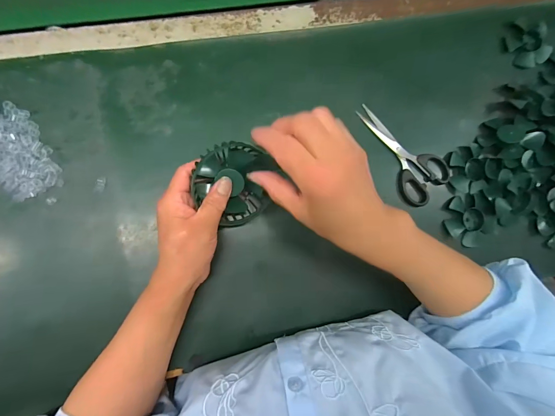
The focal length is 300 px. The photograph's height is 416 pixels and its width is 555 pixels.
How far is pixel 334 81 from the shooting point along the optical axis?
39.9 centimetres

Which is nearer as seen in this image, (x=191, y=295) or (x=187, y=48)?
(x=191, y=295)

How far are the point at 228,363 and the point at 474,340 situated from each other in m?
0.241

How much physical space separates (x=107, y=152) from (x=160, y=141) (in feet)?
0.208

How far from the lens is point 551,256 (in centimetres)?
43.7

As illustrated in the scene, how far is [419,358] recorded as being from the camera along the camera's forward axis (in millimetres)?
275

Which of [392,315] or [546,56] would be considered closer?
[392,315]

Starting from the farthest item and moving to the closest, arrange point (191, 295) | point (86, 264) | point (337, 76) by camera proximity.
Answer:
point (337, 76) > point (86, 264) > point (191, 295)

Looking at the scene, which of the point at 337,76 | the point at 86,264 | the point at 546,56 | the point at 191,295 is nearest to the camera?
the point at 191,295

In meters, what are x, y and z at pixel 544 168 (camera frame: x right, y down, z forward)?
(0.366, -0.054, 0.407)

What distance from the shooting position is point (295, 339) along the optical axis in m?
0.306

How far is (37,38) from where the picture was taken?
35.9 centimetres

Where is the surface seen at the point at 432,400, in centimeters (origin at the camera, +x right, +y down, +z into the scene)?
(11.8, 14.7, 22.7)

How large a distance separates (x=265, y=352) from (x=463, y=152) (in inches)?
14.71

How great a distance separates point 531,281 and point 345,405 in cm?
24.7

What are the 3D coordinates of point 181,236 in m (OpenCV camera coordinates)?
(-0.091, 0.027, 0.283)

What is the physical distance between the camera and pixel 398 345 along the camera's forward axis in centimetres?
28.4

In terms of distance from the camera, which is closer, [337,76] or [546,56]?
[337,76]

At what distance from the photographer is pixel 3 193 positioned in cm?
33.9

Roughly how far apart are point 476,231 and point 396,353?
24.2cm

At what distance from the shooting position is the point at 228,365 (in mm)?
296

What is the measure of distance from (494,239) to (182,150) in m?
0.435

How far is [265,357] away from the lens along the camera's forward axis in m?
0.287
